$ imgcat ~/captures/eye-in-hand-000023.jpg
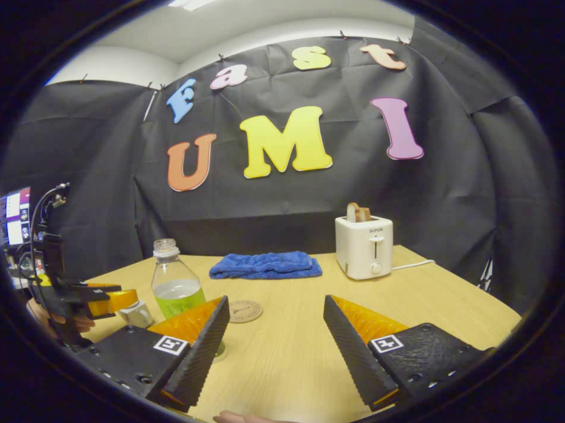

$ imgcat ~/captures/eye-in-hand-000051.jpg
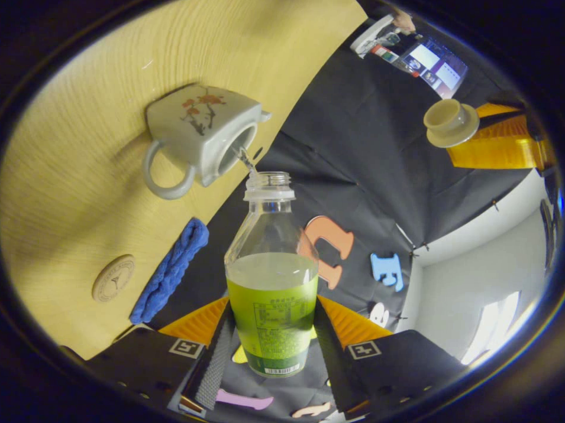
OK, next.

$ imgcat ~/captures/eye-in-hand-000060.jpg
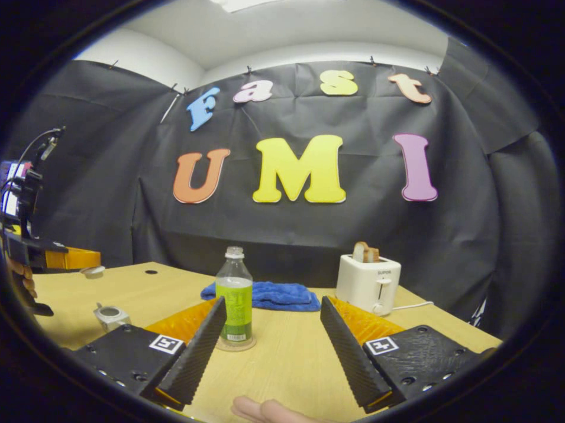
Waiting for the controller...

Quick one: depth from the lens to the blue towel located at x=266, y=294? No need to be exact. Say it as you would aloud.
forty-eight centimetres
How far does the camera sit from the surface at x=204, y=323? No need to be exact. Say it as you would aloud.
nine centimetres
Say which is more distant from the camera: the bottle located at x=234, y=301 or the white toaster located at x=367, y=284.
the white toaster
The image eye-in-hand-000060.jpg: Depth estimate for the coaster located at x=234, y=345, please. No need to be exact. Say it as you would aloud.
twenty-four centimetres
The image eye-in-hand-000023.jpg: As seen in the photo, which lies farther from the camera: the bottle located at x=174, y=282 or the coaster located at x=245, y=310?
the coaster
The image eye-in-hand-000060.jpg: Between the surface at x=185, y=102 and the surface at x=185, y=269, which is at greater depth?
the surface at x=185, y=102
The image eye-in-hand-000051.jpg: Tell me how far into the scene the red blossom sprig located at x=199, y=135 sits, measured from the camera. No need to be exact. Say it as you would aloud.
seven centimetres
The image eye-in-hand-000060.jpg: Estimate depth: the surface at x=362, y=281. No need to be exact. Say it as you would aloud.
thirty-seven centimetres
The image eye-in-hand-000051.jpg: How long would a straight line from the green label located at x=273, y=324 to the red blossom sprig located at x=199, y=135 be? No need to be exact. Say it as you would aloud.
twelve centimetres
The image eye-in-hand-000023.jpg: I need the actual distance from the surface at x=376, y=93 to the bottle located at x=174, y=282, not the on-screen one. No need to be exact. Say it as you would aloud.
ninety centimetres
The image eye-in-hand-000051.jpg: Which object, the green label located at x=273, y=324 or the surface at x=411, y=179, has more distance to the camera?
the surface at x=411, y=179
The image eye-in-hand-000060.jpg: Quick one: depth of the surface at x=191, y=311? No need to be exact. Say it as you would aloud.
ten centimetres
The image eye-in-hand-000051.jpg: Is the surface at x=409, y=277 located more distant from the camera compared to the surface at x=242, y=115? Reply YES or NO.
YES
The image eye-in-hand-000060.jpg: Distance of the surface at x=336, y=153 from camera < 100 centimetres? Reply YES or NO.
YES
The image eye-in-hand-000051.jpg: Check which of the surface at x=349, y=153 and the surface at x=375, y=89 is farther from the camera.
the surface at x=349, y=153
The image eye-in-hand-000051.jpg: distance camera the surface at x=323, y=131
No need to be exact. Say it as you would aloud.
ninety-two centimetres
